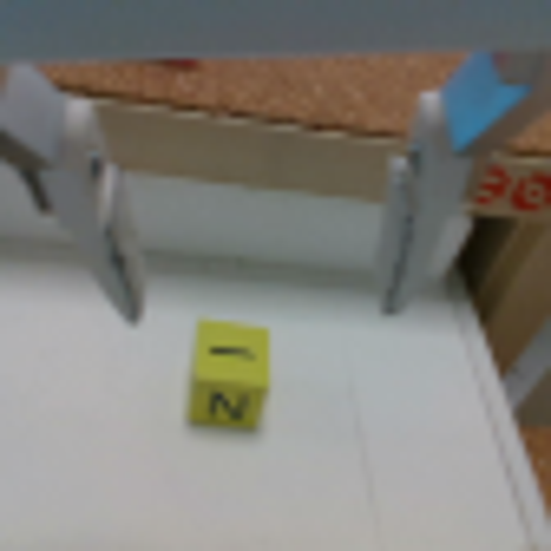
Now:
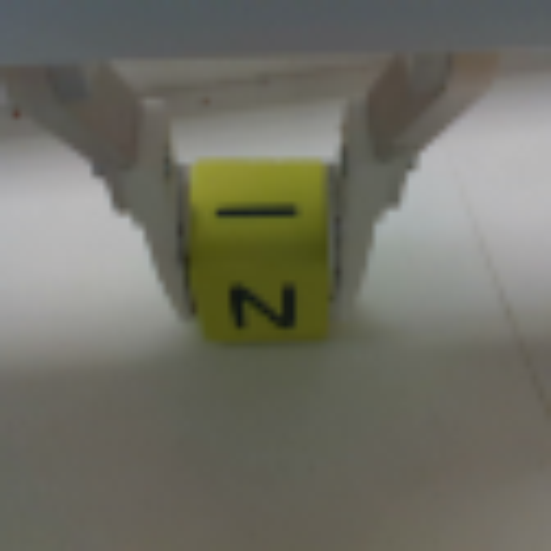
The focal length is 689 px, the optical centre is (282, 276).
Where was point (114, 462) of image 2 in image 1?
[125, 474]
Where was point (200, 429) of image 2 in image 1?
[175, 465]
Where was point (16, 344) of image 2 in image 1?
[73, 396]
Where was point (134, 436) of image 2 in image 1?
[138, 462]
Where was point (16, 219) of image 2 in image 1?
[79, 320]
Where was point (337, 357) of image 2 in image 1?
[258, 439]
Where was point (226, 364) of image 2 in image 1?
[195, 431]
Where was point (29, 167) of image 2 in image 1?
[90, 288]
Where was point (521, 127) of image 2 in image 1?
[384, 327]
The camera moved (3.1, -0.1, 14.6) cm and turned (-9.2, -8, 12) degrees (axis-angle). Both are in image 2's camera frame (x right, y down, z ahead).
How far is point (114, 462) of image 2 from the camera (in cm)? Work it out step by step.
Match in image 1: (125, 474)
Lens distortion: small
With the camera's turn undone = (125, 474) rotated by (9.2, 8, -12) degrees = (258, 374)
Parallax in x = 258 - 114 = 144 px
Pixels from centre = 258 - 282 = -24 px
Depth = (focal length * move right - pixels from centre * move ahead) / parallax = (689 * 3.1 - (-24) * 14.6) / 144 = (2135.9 - (-350.4)) / 144 = 2486.3 / 144 = 17.3 cm
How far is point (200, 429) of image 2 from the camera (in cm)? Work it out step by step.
Match in image 1: (175, 465)
Lens distortion: small
With the camera's turn undone = (175, 465) rotated by (9.2, 8, -12) degrees = (302, 357)
Parallax in x = 302 - 200 = 102 px
Pixels from centre = 302 - 282 = 20 px
Depth = (focal length * move right - pixels from centre * move ahead) / parallax = (689 * 3.1 - 20 * 14.6) / 102 = (2135.9 - 292) / 102 = 1843.9 / 102 = 18.1 cm
